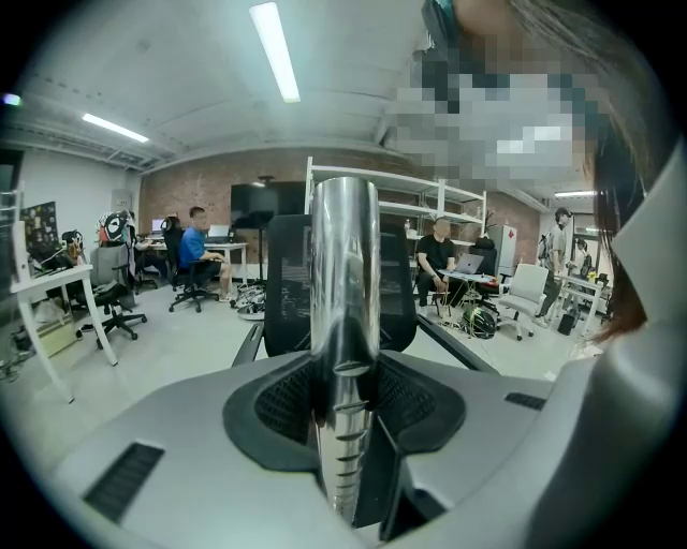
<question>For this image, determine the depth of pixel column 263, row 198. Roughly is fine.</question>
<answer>That's 235 centimeters.</answer>
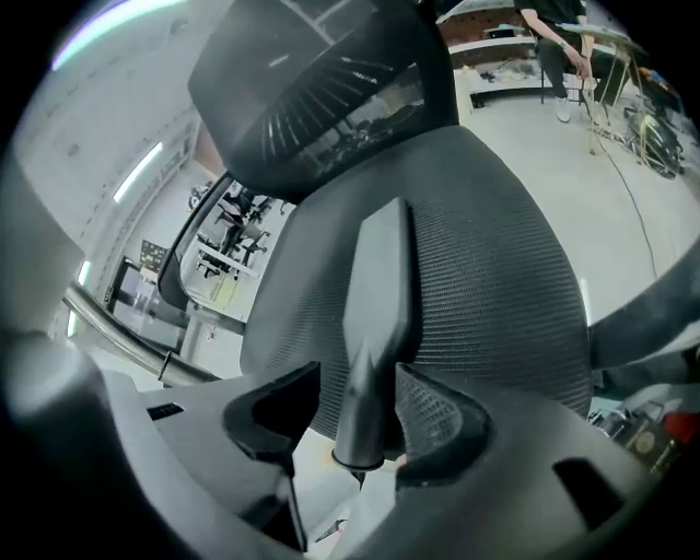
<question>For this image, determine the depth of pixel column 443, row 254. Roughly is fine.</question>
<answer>That's 13 centimeters.</answer>
